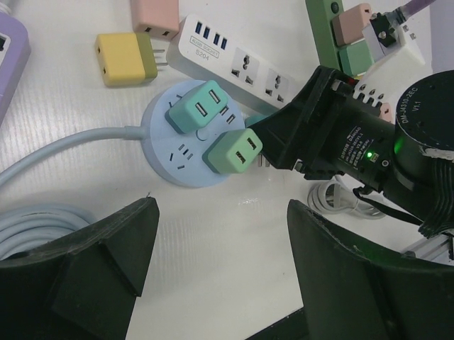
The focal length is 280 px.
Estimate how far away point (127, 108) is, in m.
0.264
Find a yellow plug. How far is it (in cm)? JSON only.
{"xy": [126, 60], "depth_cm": 23.8}
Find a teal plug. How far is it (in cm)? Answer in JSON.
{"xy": [230, 155], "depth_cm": 24.0}
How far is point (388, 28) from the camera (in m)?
0.220
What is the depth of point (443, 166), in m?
0.159
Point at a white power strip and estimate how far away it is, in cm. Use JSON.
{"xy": [201, 52], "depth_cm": 27.5}
